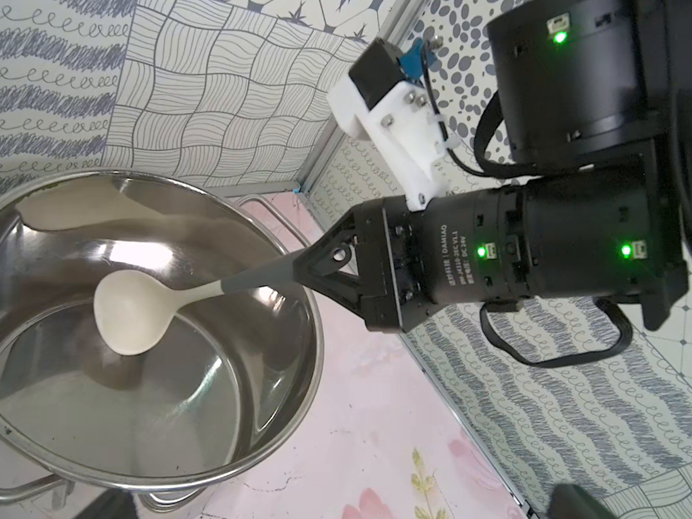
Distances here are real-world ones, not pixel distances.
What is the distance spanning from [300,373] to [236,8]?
40.3 centimetres

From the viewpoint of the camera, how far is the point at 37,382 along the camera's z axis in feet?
1.283

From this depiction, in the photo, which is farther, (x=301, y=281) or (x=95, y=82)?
(x=95, y=82)

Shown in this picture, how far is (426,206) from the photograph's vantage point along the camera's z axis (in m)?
0.235

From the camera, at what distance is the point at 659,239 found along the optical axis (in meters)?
0.174

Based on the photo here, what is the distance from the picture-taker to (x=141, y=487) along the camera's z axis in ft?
0.774

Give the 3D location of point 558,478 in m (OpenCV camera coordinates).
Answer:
(0.326, 0.316, 0.661)

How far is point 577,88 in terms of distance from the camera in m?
0.166

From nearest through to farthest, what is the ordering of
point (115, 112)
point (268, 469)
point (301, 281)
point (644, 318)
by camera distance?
point (644, 318) < point (301, 281) < point (268, 469) < point (115, 112)

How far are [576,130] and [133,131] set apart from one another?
1.728 ft

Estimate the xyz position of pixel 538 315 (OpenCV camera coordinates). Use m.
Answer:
(0.285, 0.077, 0.641)

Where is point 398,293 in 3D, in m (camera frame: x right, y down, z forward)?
(0.026, 0.016, 0.217)

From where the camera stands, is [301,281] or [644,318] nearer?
[644,318]

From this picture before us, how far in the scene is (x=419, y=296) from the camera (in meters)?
0.234

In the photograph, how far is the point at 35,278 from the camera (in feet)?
1.271

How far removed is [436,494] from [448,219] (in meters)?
0.459

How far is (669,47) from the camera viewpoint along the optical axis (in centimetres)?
15.6

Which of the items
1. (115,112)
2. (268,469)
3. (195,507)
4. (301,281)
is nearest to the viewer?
(301,281)

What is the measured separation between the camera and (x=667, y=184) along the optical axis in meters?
0.174

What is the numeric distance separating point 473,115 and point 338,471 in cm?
50.3

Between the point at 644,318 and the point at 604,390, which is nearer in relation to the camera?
the point at 644,318

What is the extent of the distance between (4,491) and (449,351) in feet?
2.120

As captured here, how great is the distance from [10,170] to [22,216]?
0.214m
